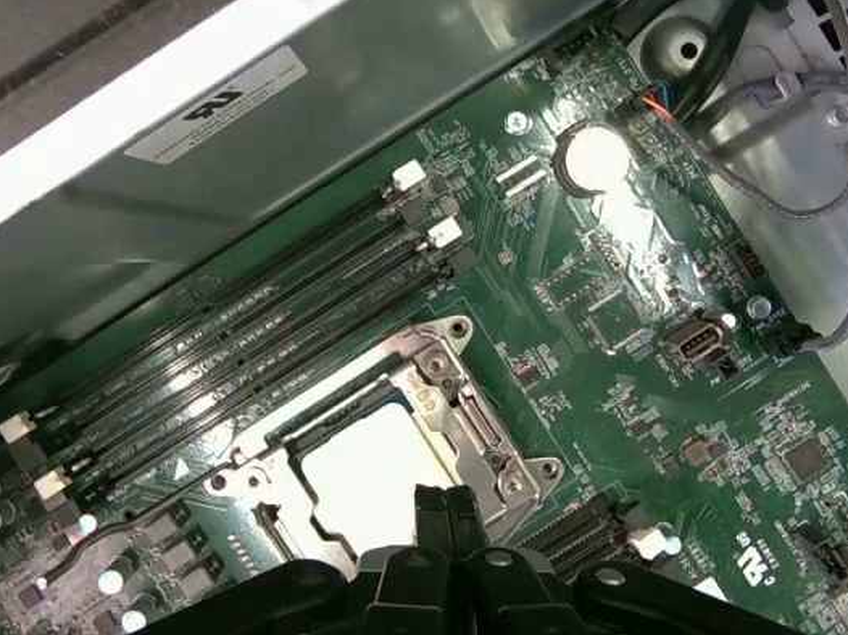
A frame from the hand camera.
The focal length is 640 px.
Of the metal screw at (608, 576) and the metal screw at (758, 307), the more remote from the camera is the metal screw at (758, 307).
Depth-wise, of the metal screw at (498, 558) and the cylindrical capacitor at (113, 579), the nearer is the metal screw.
